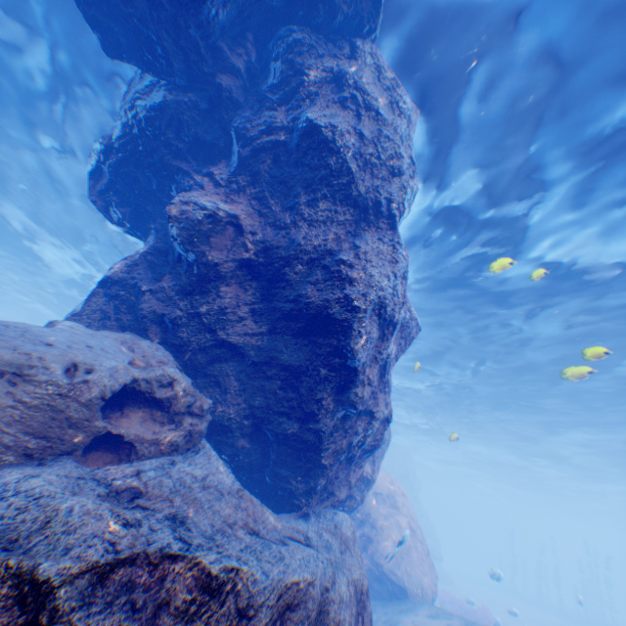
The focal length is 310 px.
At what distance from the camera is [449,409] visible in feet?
84.7

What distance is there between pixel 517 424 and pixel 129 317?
92.8 ft

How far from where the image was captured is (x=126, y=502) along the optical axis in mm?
3371

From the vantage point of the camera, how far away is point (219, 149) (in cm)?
645

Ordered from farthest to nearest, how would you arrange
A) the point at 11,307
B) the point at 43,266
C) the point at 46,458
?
the point at 11,307, the point at 43,266, the point at 46,458

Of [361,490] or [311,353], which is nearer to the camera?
[311,353]

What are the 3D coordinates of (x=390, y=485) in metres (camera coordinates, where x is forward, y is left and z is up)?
(15.83, -3.93, -8.73)

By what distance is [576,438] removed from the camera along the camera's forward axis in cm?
2392

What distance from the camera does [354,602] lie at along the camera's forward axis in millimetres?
4441

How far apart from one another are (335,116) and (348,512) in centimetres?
965

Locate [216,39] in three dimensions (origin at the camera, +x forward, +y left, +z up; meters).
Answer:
(5.59, 1.72, 4.89)

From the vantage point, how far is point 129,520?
8.96ft

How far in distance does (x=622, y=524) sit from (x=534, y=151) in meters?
71.7

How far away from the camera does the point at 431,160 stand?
8.89m

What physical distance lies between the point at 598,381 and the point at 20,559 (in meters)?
22.2

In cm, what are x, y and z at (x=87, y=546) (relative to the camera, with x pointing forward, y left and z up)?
(224, 162, -167)

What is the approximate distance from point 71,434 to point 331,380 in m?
3.81

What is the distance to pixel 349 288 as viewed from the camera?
5.51 meters

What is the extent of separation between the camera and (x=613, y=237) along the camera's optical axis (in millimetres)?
9391

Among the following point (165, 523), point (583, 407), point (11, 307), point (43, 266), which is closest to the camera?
point (165, 523)

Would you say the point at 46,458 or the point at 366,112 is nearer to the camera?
the point at 46,458

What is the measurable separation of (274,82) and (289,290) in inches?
163

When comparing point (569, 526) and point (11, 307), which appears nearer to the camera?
point (11, 307)
